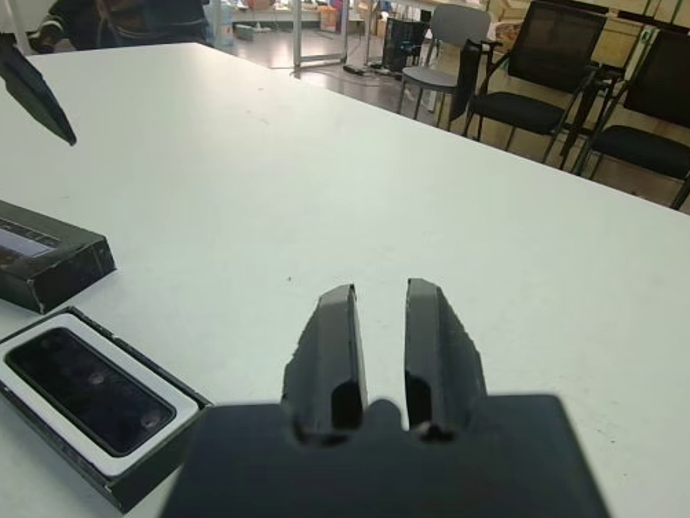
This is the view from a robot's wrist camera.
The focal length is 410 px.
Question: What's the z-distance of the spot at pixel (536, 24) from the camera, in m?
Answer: That's 2.167 m.

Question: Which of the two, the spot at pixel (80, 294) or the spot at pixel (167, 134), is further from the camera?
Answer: My answer is the spot at pixel (167, 134).

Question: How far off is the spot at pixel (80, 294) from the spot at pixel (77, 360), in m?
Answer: My estimate is 0.086 m.

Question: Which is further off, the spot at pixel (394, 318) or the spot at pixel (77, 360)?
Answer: That's the spot at pixel (394, 318).

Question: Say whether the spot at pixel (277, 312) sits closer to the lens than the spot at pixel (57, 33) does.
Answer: Yes

